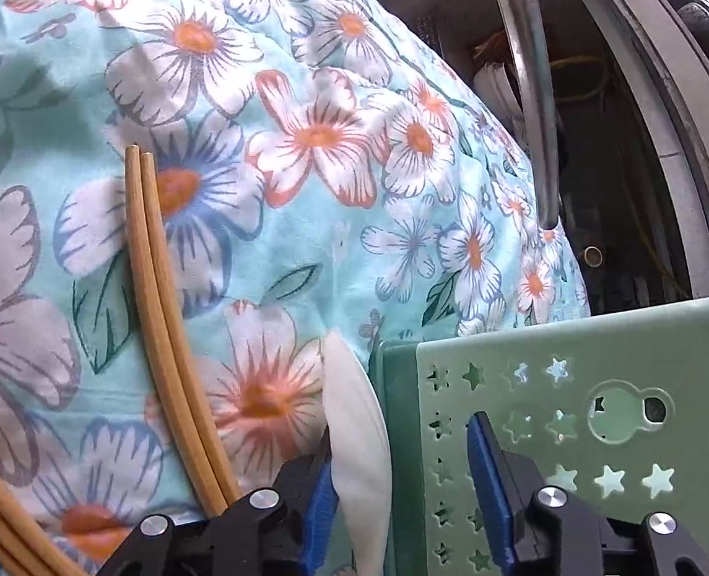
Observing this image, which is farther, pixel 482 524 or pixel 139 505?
pixel 482 524

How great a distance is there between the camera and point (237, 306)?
0.120 meters

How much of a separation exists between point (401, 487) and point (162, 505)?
104 mm

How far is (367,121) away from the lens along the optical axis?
0.168 metres

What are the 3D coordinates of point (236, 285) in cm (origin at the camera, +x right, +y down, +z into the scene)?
(-3.9, -0.2, 12.1)

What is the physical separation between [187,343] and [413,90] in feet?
0.616

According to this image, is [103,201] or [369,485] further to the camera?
[369,485]

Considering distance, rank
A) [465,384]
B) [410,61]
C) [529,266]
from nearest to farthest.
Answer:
[465,384] → [410,61] → [529,266]

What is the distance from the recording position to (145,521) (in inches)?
2.59

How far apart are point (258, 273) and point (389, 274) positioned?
6.8 centimetres

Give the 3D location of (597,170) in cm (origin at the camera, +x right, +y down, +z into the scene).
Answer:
(61.3, -33.0, 81.2)

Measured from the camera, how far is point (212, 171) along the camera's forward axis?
11.8 centimetres

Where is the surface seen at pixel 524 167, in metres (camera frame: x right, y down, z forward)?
(0.184, -0.140, 0.381)

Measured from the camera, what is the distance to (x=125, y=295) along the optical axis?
9.4 cm

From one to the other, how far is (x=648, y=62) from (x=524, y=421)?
0.510m

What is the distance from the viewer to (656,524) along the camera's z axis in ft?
0.164

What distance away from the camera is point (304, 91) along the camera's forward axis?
152 millimetres

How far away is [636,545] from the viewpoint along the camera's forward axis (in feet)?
0.167

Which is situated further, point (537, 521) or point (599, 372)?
point (599, 372)

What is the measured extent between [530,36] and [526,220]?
0.218m

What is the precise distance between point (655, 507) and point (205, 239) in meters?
0.166

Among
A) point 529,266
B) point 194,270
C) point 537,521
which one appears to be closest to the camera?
point 537,521

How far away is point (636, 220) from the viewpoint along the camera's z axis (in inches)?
27.26
